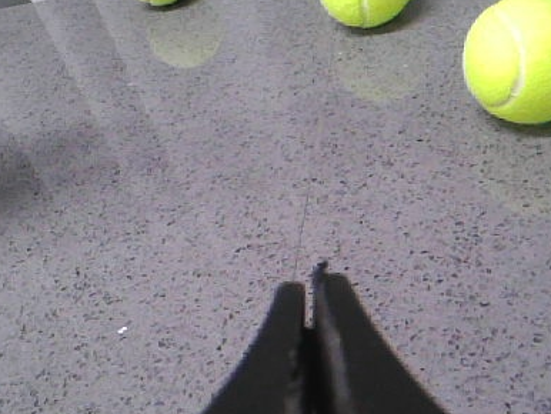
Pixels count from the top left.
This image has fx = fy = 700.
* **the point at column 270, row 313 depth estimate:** 4.0in
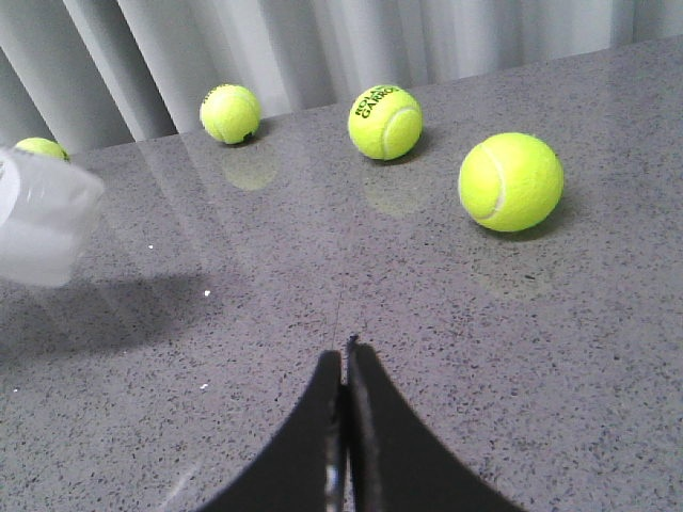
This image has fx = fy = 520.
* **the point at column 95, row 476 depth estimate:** 11.4in
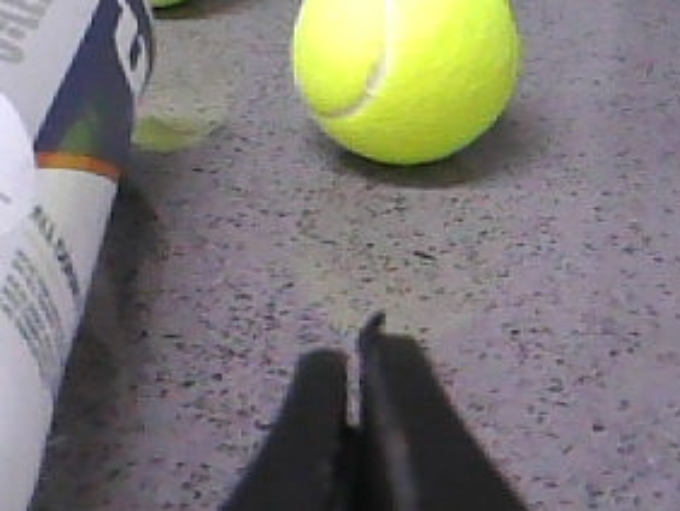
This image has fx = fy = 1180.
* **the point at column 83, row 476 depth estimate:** 9.3in
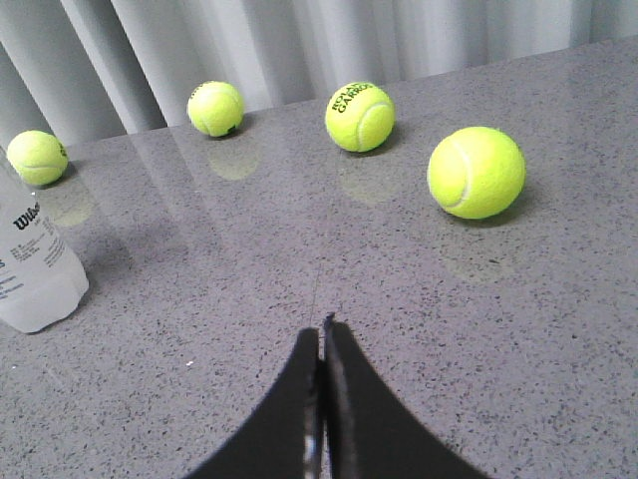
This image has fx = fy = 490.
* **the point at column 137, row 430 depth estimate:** 11.4in
